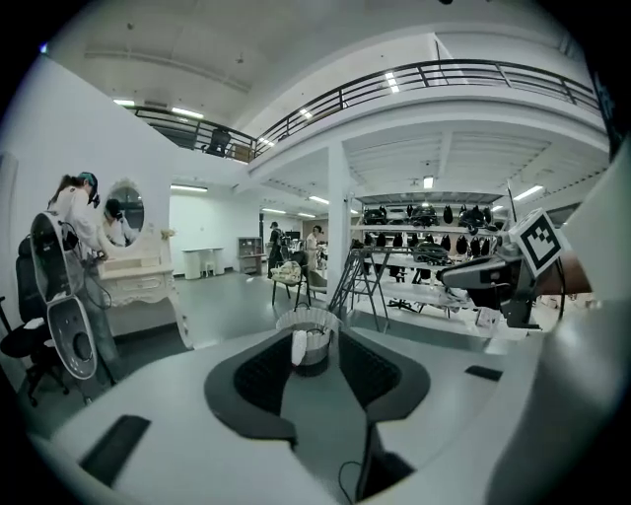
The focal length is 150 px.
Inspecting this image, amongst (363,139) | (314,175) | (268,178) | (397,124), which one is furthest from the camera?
(314,175)

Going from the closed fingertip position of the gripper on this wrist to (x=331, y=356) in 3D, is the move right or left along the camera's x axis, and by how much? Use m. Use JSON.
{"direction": "right", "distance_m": 0.140}

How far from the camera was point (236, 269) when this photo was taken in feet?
14.338

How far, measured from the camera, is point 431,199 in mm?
1749

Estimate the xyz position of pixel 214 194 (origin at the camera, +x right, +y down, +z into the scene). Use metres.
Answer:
(-2.903, -1.698, 3.712)

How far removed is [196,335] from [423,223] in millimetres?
2698

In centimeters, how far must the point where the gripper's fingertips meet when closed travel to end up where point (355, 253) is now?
114.5

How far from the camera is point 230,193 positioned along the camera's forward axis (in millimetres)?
4083

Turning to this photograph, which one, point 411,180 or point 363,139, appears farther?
point 411,180

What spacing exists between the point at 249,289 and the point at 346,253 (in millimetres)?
1993

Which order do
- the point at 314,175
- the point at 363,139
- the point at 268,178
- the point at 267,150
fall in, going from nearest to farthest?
the point at 363,139, the point at 267,150, the point at 268,178, the point at 314,175

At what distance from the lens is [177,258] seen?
3042 millimetres

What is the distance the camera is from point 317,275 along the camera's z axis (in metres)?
2.291

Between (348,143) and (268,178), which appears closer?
(348,143)

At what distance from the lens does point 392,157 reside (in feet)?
8.107

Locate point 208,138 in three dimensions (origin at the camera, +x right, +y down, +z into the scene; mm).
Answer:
(-2526, -2741, 2593)

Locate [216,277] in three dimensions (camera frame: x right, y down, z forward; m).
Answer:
(-2.507, 0.630, 3.406)

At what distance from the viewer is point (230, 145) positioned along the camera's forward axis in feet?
10.169

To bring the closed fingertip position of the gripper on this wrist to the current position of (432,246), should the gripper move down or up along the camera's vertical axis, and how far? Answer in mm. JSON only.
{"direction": "up", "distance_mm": 136}

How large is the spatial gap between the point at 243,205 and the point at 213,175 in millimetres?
1547

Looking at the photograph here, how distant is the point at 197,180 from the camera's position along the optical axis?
3084 millimetres

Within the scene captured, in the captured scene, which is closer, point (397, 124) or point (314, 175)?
point (397, 124)

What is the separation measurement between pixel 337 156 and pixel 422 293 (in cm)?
217.2

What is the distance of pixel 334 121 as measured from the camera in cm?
173.7

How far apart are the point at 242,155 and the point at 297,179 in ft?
5.274

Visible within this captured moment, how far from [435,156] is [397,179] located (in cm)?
131.5

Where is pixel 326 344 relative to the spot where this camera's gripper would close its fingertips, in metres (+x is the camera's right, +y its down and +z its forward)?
(0.080, 0.595, 0.847)
